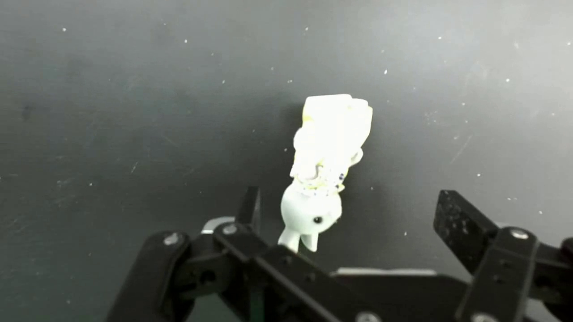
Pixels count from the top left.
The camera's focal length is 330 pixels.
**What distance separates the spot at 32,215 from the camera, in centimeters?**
It's about 20.9 centimeters away.

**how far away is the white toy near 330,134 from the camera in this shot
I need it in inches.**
I'd say 6.4 inches.

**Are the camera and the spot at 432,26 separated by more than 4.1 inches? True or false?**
True

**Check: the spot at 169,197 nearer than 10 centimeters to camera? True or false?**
False

